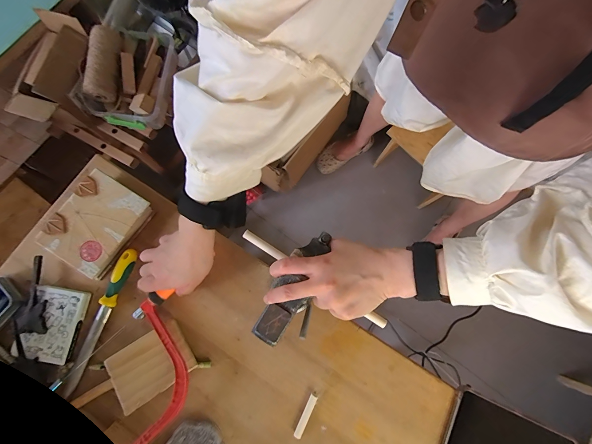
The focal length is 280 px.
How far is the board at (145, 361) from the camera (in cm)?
37.3
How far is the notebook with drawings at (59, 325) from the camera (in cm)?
39.2
